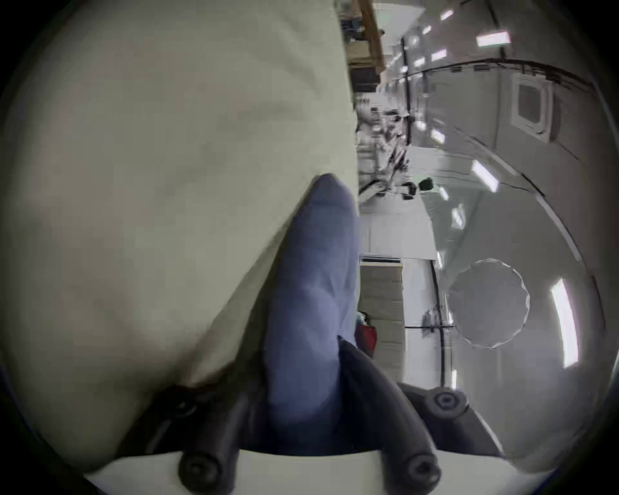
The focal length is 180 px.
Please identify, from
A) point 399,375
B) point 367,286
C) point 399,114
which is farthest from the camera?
point 399,114

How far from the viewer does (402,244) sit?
9.632 feet

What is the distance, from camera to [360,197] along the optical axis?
8.647 ft

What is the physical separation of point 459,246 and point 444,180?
333.1cm

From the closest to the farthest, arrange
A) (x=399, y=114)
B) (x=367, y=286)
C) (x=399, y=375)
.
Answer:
(x=399, y=375) < (x=367, y=286) < (x=399, y=114)

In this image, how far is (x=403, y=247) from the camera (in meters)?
2.897

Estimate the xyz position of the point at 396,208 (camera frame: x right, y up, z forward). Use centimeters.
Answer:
(175.5, 79.9, 340.5)

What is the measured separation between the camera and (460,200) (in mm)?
5854

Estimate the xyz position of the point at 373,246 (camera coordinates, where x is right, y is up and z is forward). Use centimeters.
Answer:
(110.4, 3.3, 305.9)

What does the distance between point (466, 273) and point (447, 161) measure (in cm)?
527.0

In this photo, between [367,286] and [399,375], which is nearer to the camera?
[399,375]

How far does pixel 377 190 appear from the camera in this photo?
2.504 m

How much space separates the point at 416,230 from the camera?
301.4 centimetres

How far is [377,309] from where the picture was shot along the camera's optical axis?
3.738ft

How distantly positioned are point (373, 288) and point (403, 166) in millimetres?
1728

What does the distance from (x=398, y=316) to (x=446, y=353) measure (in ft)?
22.320

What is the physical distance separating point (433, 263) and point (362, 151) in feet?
20.154

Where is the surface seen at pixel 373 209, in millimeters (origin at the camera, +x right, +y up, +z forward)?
(1291, 775, 3508)

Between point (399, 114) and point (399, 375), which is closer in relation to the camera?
point (399, 375)

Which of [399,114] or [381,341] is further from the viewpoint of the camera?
[399,114]

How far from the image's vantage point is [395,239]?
302.7 cm

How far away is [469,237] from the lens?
549.1cm

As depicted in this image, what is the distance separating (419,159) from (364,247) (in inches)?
163.10
